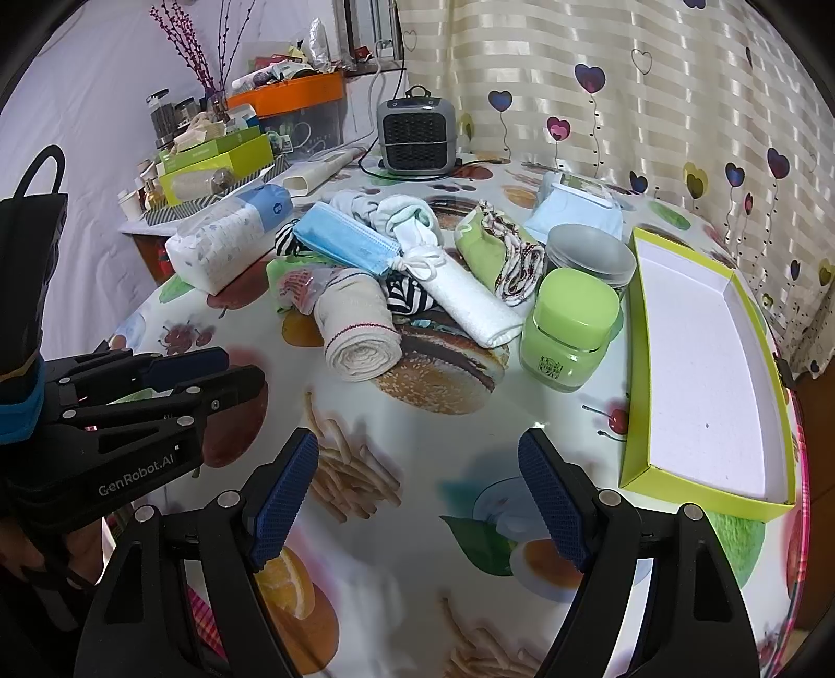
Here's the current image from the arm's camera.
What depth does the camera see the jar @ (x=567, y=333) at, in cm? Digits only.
15.6
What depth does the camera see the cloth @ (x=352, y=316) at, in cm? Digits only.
18.1
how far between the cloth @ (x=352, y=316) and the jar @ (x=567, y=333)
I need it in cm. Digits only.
11.9
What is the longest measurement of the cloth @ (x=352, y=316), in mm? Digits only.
70
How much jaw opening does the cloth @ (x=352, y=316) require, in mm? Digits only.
43
